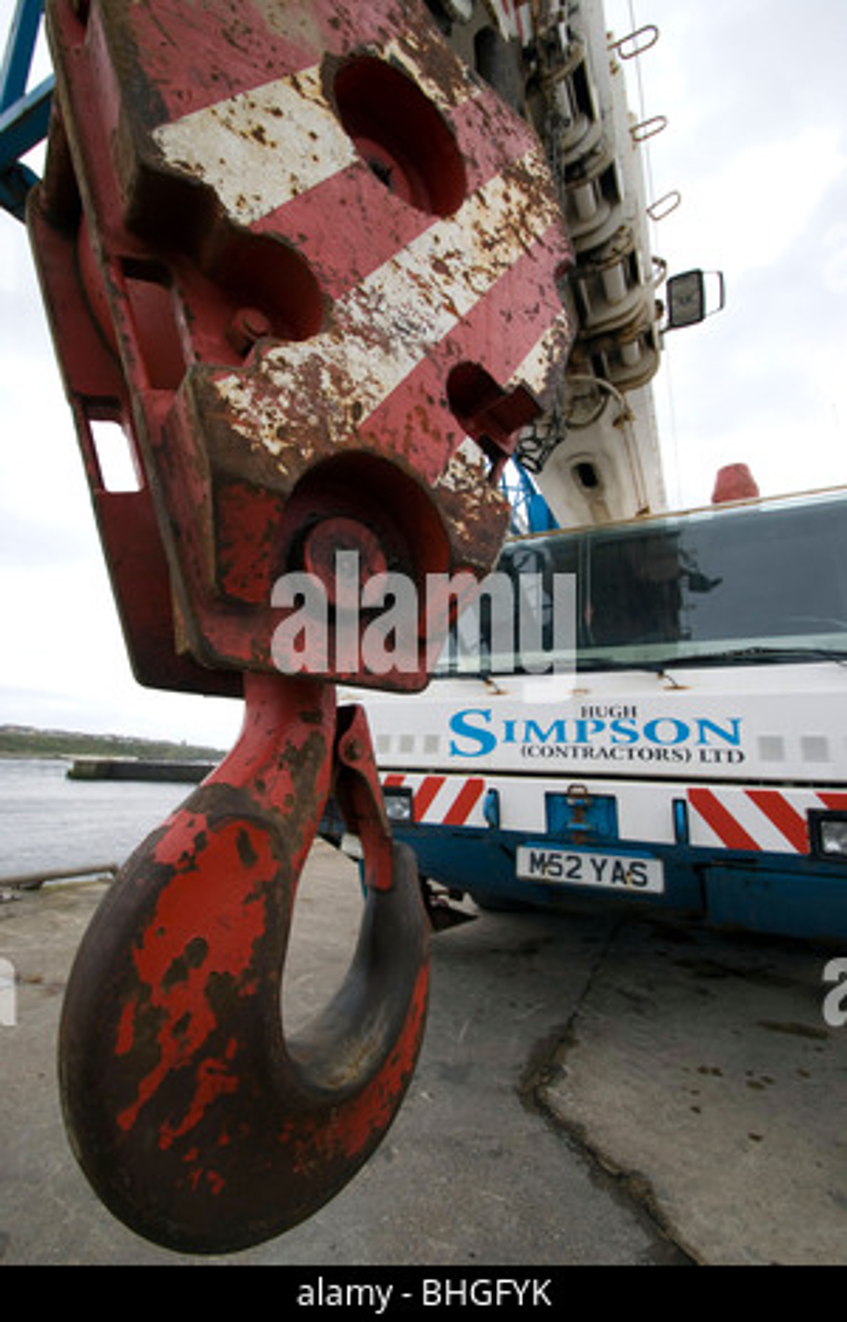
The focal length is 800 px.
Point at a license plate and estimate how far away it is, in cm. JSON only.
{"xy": [591, 871], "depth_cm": 282.5}
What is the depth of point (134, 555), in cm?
112.0
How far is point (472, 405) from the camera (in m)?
1.254
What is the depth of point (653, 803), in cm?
272.1
